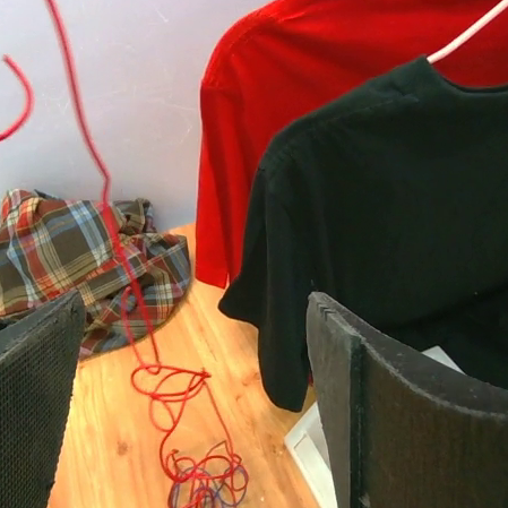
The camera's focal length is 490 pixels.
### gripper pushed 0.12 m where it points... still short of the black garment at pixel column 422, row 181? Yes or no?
yes

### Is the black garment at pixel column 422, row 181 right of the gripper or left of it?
right

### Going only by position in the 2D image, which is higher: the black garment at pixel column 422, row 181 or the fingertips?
the black garment at pixel column 422, row 181

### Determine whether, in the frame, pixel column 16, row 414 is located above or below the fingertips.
below

